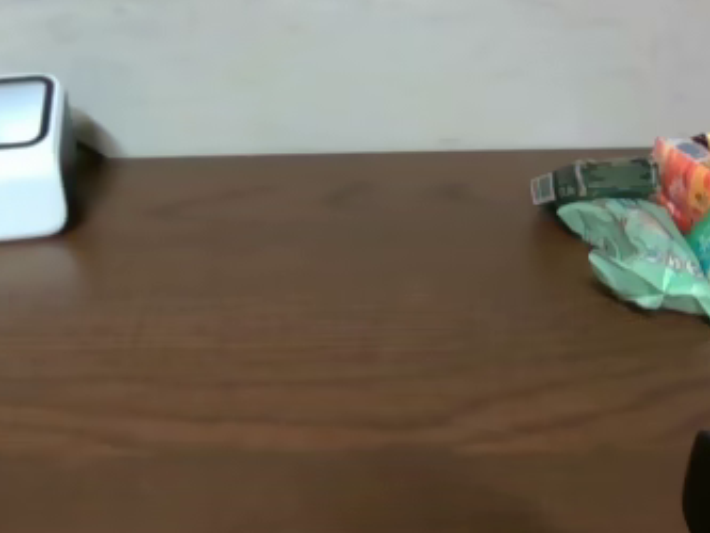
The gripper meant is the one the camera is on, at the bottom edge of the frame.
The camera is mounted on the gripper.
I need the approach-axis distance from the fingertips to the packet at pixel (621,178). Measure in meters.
The packet at pixel (621,178) is 0.369 m ahead.
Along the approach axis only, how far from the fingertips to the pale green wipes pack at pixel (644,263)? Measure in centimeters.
Close to 28.6 cm.
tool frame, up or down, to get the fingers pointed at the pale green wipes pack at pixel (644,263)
You'd move down.
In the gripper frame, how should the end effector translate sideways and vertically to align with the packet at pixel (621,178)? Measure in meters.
Move the gripper 0.204 m right and 0.069 m down.
